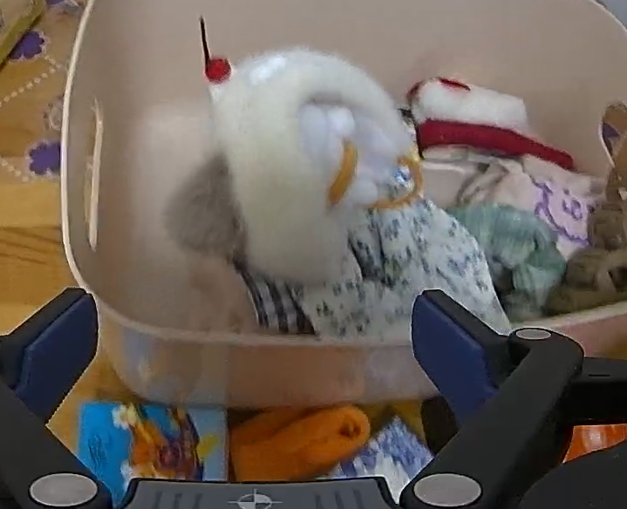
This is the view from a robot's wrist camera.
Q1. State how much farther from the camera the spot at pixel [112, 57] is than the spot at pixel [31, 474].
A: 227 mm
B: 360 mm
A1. A

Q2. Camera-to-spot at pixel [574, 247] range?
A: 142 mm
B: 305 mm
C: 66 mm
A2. B

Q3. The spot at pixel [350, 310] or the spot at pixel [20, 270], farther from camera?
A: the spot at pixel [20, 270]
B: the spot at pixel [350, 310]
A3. A

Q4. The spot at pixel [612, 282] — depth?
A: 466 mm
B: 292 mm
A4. B

